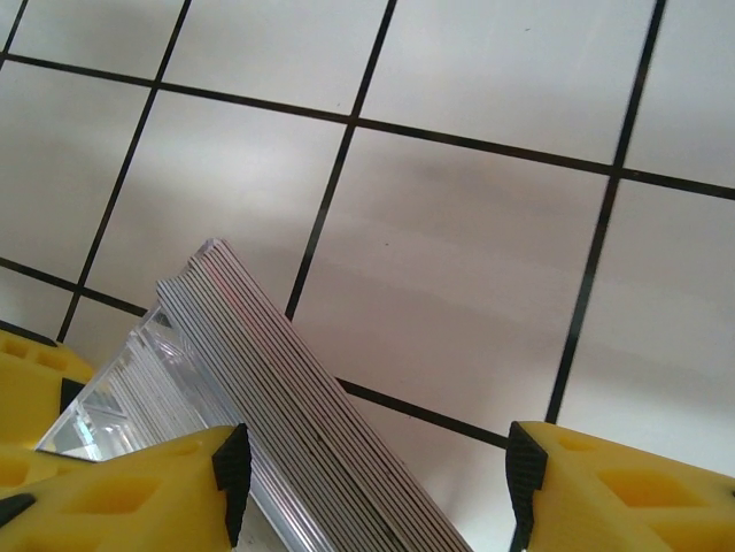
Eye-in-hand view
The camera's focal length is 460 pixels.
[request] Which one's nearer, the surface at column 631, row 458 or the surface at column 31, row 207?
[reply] The surface at column 631, row 458
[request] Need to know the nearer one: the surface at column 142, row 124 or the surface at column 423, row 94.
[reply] The surface at column 423, row 94
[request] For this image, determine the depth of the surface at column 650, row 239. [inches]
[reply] 5.9 inches
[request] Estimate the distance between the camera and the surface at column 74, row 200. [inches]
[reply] 8.2 inches
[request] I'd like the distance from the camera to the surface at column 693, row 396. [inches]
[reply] 5.5 inches
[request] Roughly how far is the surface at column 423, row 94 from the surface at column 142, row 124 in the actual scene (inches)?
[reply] 5.1 inches
